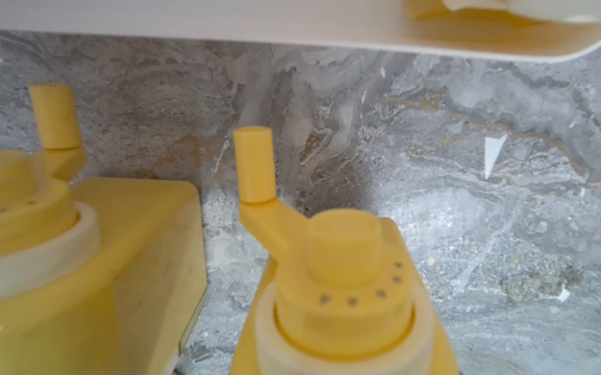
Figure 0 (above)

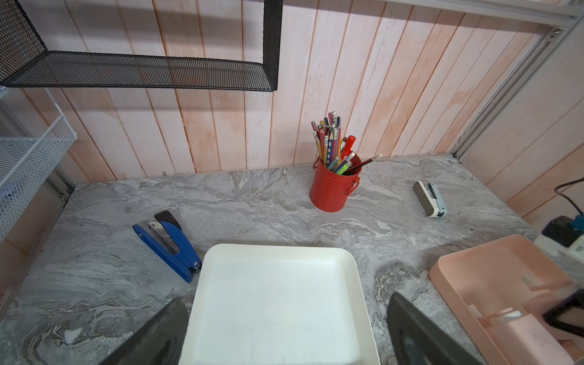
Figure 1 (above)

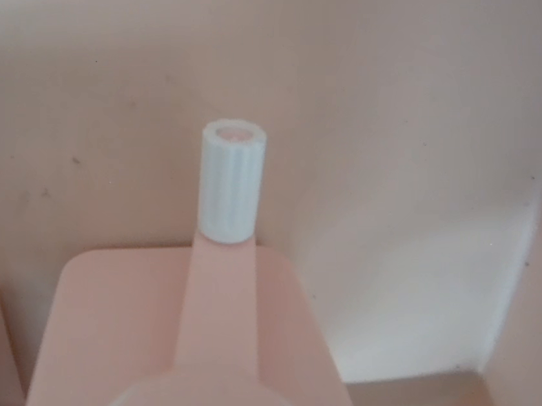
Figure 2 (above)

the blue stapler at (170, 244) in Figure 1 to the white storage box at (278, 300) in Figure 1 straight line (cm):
21.5
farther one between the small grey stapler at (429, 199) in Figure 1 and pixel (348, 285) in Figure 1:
small grey stapler at (429, 199) in Figure 1
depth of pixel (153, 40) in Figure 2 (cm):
8.4
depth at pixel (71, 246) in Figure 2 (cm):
10.1
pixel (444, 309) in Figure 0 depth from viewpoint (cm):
16.1
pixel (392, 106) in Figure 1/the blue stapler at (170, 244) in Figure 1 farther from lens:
pixel (392, 106) in Figure 1
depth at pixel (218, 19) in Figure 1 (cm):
35.6
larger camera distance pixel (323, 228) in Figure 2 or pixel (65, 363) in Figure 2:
pixel (323, 228) in Figure 2
